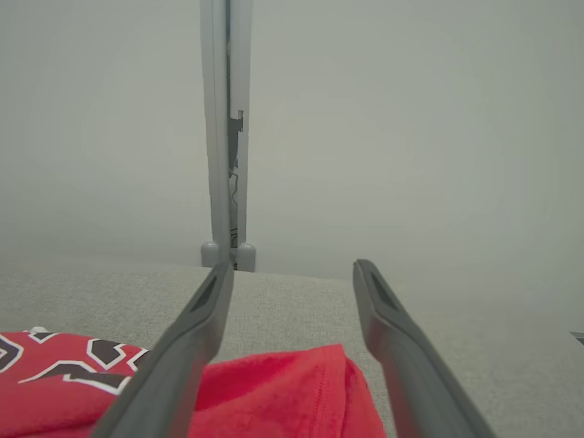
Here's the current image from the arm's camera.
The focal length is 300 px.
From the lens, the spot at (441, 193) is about 54.1 centimeters away.
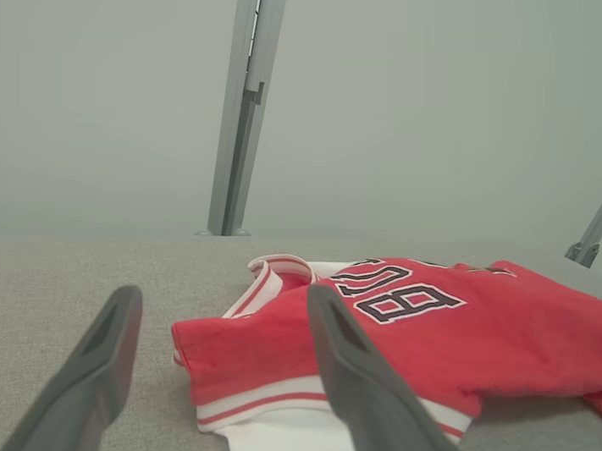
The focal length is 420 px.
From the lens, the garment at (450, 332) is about 26.4 centimeters away.
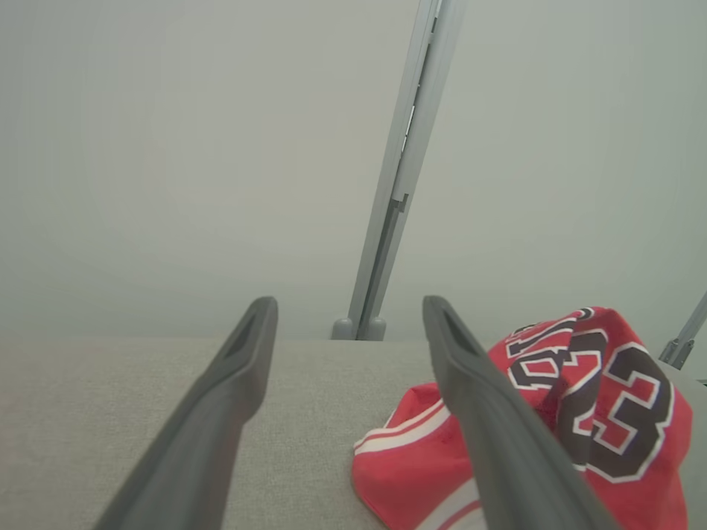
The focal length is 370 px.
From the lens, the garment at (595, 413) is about 20.3 centimeters away.
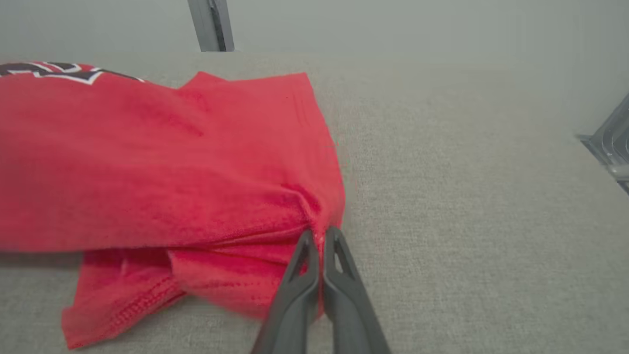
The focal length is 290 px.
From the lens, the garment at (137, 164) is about 13.2 centimeters away.
